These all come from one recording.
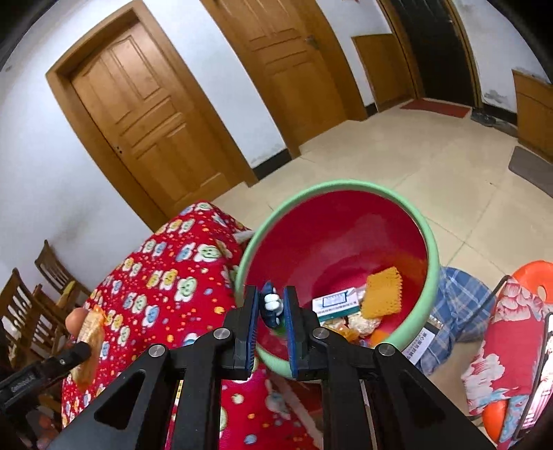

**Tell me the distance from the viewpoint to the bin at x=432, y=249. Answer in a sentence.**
The range from the camera to the bin at x=432, y=249 is 0.155 m.

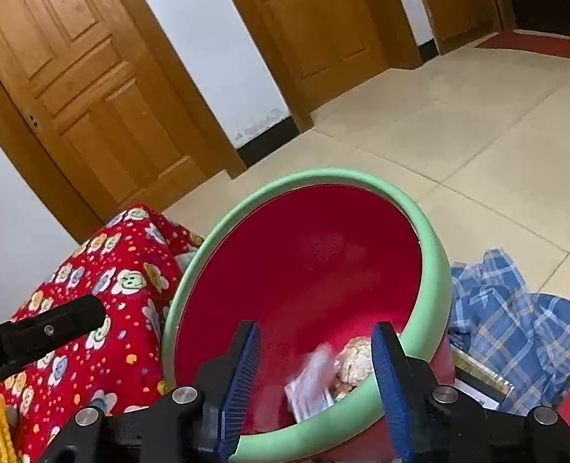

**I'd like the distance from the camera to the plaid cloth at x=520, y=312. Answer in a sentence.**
The distance from the camera to the plaid cloth at x=520, y=312 is 0.515 m.

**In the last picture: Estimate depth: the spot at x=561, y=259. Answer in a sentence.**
The spot at x=561, y=259 is at a depth of 0.633 m.

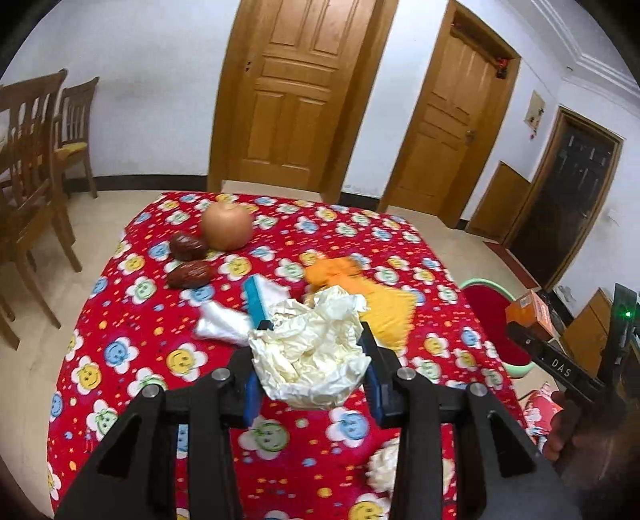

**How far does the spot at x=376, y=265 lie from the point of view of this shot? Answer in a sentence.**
From the lens, the spot at x=376, y=265 is about 0.378 m away.

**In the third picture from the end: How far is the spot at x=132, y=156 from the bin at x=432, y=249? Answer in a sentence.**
The actual distance between the spot at x=132, y=156 and the bin at x=432, y=249 is close to 1.982 m.

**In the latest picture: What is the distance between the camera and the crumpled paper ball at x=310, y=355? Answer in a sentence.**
The z-distance from the camera to the crumpled paper ball at x=310, y=355 is 0.085 m.

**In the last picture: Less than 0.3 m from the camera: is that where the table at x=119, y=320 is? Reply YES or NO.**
YES

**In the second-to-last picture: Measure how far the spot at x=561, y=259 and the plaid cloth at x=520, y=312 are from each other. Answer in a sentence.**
Measured in 3D, the distance from the spot at x=561, y=259 to the plaid cloth at x=520, y=312 is 0.278 m.

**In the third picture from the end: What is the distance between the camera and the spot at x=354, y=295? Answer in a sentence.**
Looking through the camera, the spot at x=354, y=295 is about 0.367 m away.

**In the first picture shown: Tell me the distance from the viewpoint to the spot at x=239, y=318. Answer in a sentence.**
Relative to the camera, the spot at x=239, y=318 sits at a depth of 0.087 m.

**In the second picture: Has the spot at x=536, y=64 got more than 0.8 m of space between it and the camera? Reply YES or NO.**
YES

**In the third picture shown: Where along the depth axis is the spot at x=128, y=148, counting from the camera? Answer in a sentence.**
Seen from the camera, the spot at x=128, y=148 lies at a depth of 1.191 m.

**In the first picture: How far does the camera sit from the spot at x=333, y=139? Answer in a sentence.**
The scene depth at the spot at x=333, y=139 is 1.723 m.

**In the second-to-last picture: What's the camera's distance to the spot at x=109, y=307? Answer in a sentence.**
The picture puts the spot at x=109, y=307 at a depth of 0.282 m.

